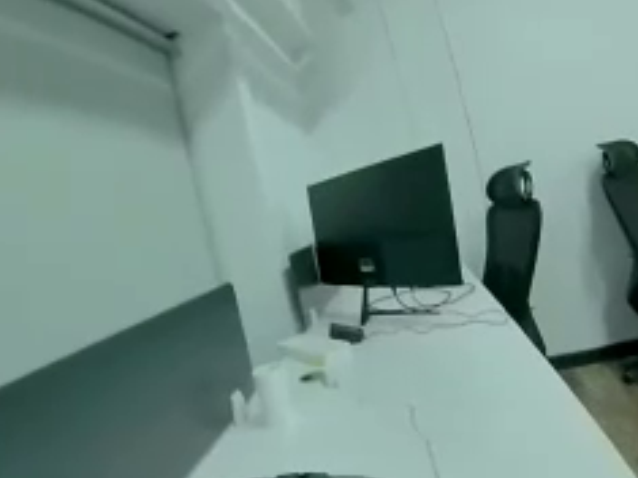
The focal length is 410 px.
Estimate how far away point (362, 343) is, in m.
1.042
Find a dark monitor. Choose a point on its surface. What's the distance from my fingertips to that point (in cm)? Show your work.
Where the fingertips would meet: at (321, 465), depth: about 11.0 cm
Dark monitor: at (381, 218), depth: about 114.6 cm
Forward = object depth - fingertip depth = 114.6 - 11.0 = 103.6 cm
Right of the fingertips: about 24.3 cm
Down from the fingertips: about -22.1 cm
Total distance = sqrt(forward^2 + right^2 + down^2) = sqrt(103.6^2 + 24.3^2 + (-22.1)^2) = 108.7 cm
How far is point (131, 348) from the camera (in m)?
0.501
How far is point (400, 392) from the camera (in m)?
0.724
